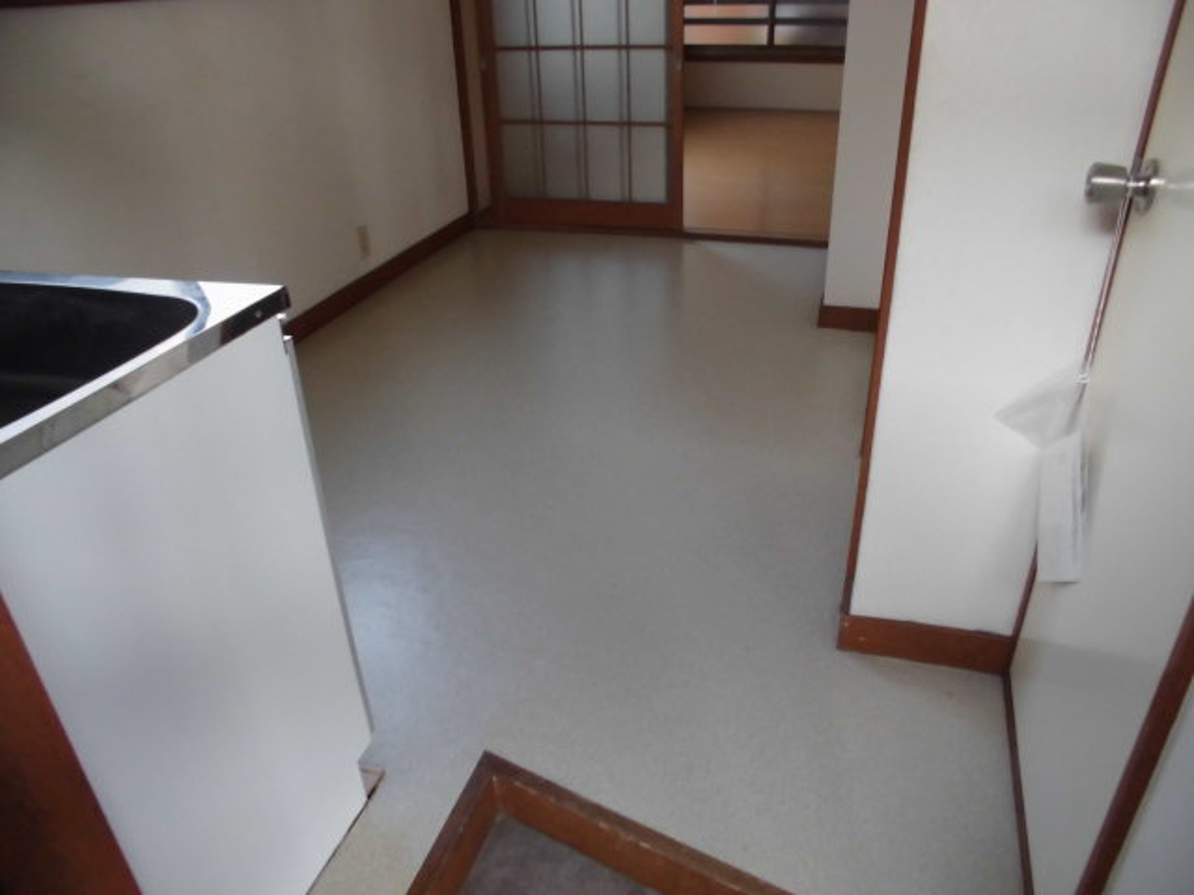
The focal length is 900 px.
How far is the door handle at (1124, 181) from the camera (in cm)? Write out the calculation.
Edges: (1084, 188), (1163, 183)
Real size ≈ 9.3 cm
Size in the image = √((1163 − 1084)² + (188 − 183)²) = 79 px
Depth = focal length × real size / size in the image = 900 × 9.3 / 79 = 105.9 cm
